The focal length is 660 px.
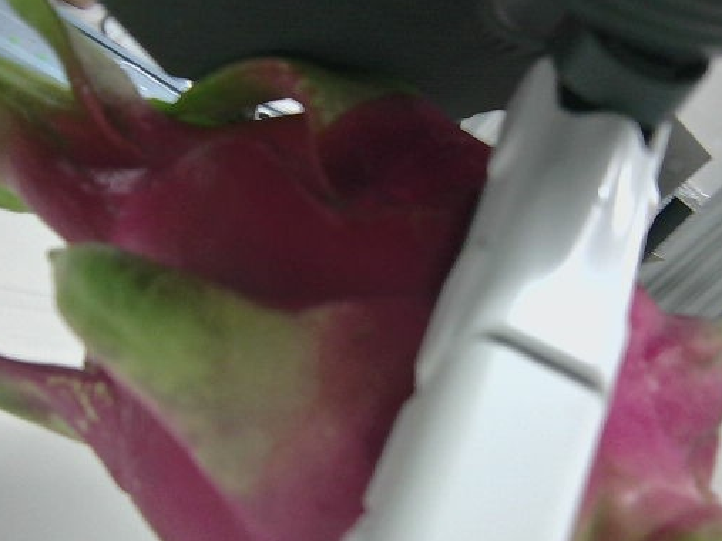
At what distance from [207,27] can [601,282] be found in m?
0.058

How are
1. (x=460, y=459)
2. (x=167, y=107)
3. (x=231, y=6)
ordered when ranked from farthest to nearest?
(x=167, y=107), (x=231, y=6), (x=460, y=459)

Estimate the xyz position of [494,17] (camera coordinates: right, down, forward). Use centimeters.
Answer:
(1.5, -2.9, 7.7)

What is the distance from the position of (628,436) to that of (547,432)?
2.6cm

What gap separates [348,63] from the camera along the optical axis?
0.091m

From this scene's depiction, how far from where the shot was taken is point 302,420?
74mm

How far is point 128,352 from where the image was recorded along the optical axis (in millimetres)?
80

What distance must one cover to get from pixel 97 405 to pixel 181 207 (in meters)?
0.033

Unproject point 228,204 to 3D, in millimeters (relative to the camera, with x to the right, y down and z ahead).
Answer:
(-17, -9, 86)

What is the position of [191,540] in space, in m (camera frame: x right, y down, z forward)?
(-0.023, 0.037, 0.089)

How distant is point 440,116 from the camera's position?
0.302 ft

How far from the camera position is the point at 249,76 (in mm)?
92

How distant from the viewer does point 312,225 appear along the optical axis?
0.084 meters

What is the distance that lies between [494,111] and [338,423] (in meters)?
0.057

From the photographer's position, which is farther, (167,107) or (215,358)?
(167,107)

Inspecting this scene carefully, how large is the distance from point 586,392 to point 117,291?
56 mm

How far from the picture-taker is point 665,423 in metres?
0.088

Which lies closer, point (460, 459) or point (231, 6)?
point (460, 459)

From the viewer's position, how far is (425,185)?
86 mm

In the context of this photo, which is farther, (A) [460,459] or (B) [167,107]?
(B) [167,107]

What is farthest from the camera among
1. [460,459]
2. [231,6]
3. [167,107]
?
[167,107]

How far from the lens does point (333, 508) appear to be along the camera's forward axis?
0.239ft

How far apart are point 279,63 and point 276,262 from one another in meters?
0.028
